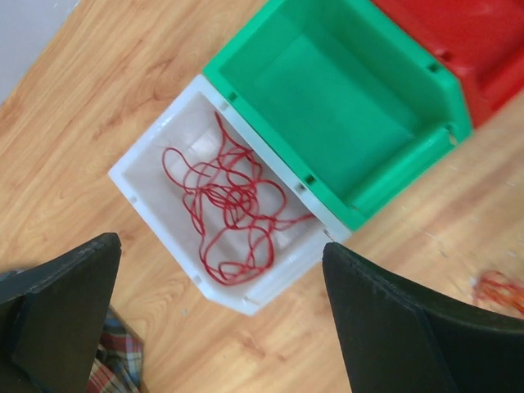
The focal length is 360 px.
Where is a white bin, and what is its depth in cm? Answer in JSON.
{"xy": [185, 130], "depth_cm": 33.0}
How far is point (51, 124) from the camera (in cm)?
42.4
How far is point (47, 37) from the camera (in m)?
0.416
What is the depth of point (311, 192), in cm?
26.4
